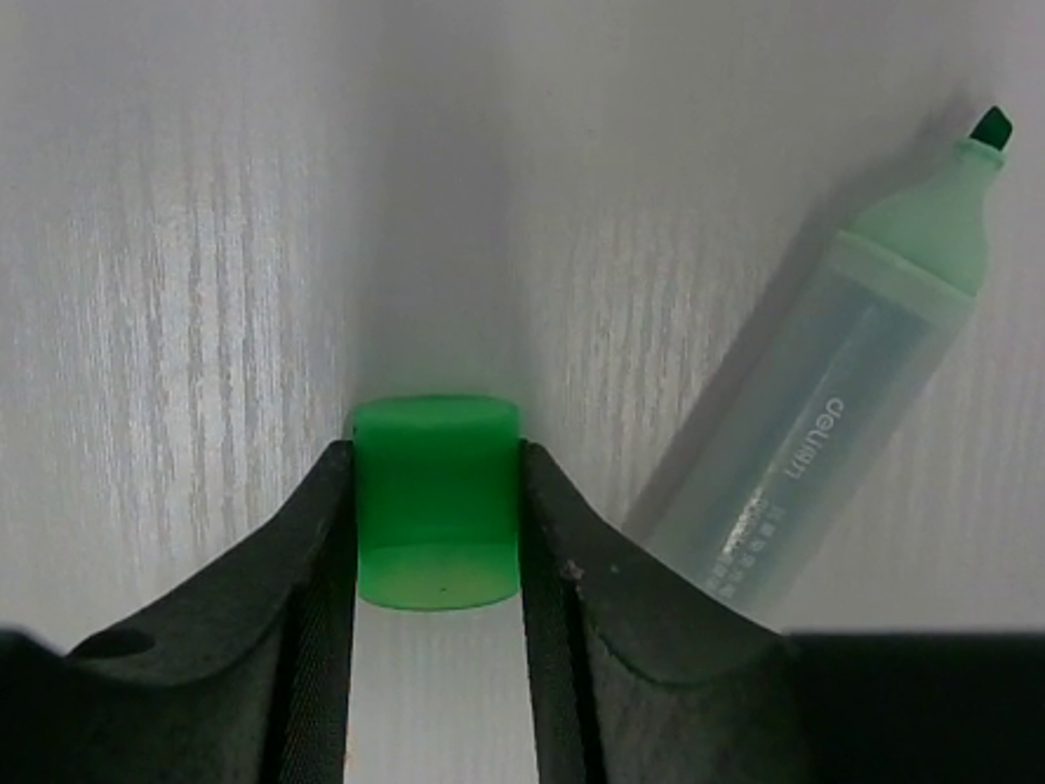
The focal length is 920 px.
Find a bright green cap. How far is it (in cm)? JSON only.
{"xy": [434, 457], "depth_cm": 13.8}
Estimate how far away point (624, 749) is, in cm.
5.5
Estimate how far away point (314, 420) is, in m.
0.151
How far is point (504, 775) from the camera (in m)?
0.167
